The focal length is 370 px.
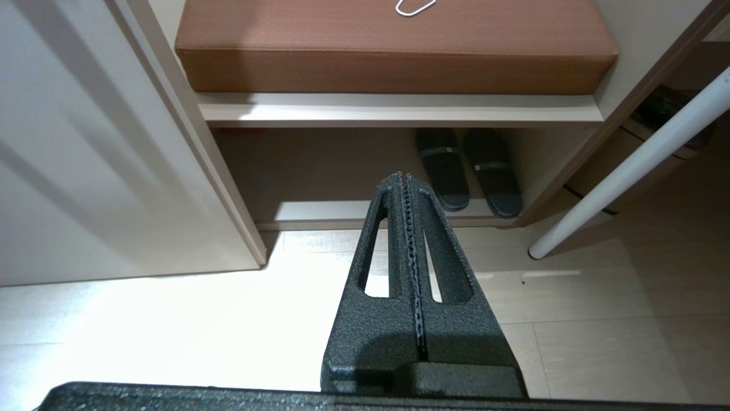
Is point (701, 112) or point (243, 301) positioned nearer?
point (701, 112)

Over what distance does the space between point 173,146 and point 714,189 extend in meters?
1.395

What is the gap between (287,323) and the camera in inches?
33.73

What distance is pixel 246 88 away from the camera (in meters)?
0.595

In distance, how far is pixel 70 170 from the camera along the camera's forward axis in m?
0.508

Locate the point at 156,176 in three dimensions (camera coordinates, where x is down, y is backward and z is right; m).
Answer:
(-0.044, -0.536, -0.305)

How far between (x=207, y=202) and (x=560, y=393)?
2.737 feet

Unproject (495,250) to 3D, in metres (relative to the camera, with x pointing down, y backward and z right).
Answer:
(0.115, -0.962, 0.341)

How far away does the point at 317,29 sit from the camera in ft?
1.809

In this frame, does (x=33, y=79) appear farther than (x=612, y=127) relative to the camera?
No

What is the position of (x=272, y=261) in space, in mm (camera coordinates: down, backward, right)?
(136, -914, -229)

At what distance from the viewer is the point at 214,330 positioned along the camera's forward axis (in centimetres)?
84.1

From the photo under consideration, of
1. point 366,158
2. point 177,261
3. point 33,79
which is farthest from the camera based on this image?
point 366,158

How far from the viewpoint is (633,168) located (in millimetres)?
612

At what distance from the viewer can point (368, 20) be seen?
0.568 metres

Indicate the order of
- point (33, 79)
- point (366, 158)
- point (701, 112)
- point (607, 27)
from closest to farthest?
point (33, 79) → point (701, 112) → point (607, 27) → point (366, 158)

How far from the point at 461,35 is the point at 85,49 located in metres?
0.484

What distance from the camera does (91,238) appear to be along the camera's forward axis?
2.265ft

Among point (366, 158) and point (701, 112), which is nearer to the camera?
point (701, 112)

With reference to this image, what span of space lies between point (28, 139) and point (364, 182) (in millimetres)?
658

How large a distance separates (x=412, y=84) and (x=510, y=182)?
1.519 ft

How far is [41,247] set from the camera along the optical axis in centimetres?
70.3

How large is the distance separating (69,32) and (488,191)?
0.839 metres
